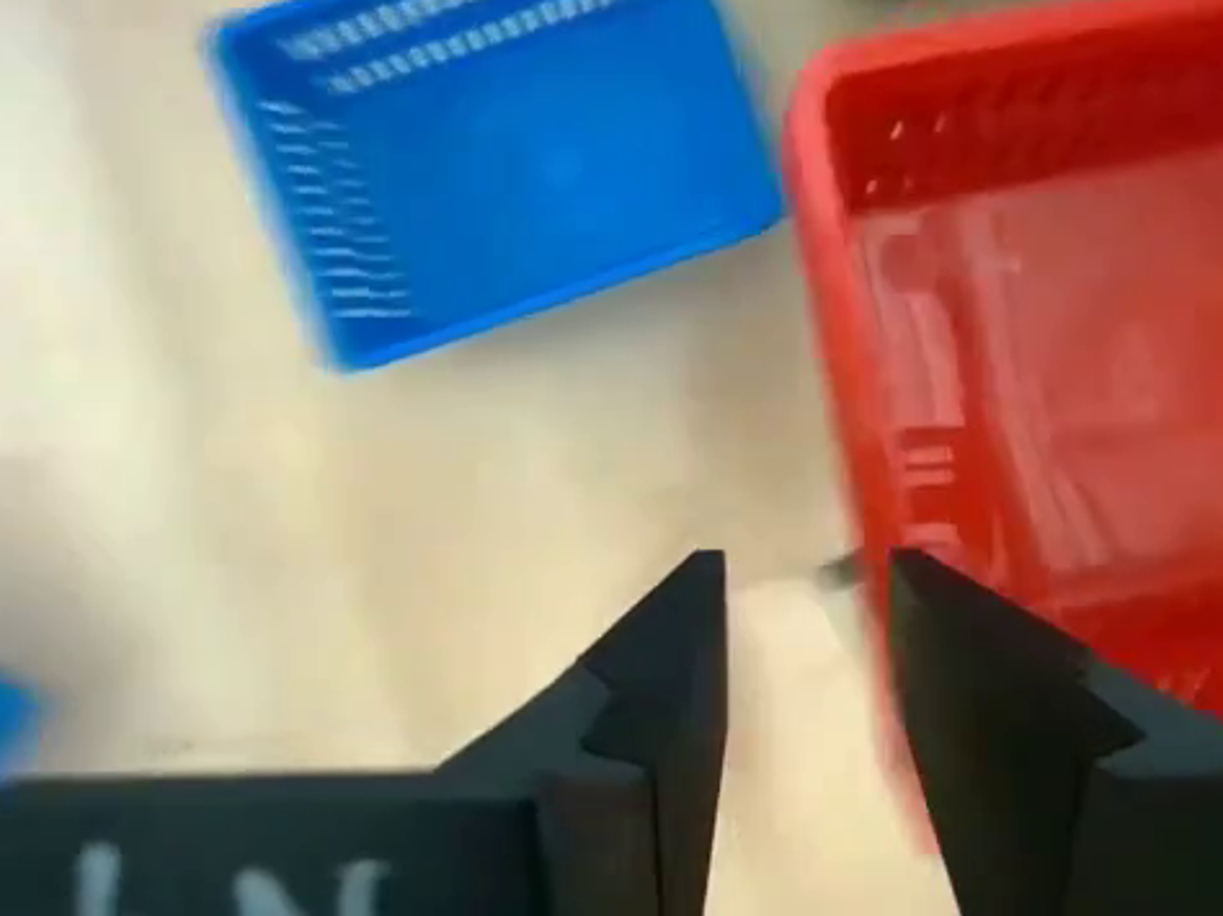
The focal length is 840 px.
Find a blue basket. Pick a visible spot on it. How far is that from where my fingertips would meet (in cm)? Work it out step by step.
Where the fingertips would meet: at (820, 596), depth ≈ 10.9 cm
Blue basket: at (509, 138), depth ≈ 31.9 cm
Ahead = object depth − fingertip depth = 31.9 − 10.9 = 21.0 cm
Right of the fingertips ≈ -9.8 cm
Down from the fingertips ≈ -13.9 cm
Total distance = √(ahead² + right² + down²) = √(21.0² + (-9.8)² + (-13.9)²) = 27.0 cm
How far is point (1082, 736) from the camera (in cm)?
6.2
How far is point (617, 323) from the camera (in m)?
0.330
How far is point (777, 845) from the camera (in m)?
0.345
